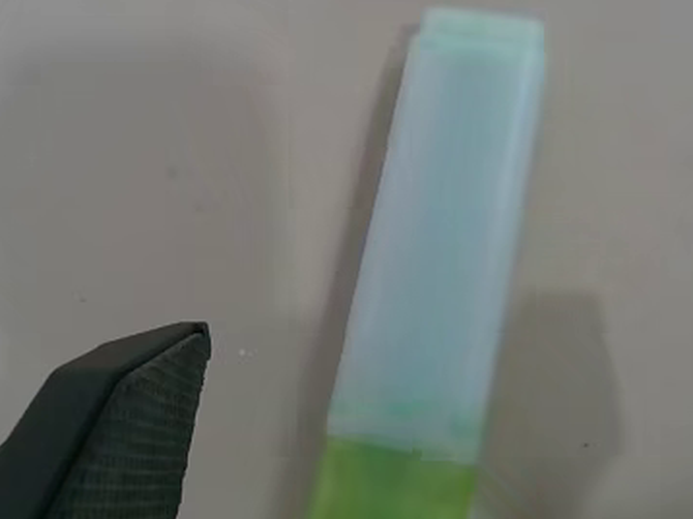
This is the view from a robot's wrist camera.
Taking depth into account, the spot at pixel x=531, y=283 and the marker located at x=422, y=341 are 20 mm apart.
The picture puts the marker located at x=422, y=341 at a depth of 122 mm.
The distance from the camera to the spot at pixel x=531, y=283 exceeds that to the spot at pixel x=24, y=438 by 54 mm.
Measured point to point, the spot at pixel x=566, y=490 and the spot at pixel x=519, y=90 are 66 mm apart.
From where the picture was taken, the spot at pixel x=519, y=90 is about 128 mm away.
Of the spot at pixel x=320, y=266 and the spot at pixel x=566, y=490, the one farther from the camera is the spot at pixel x=320, y=266.
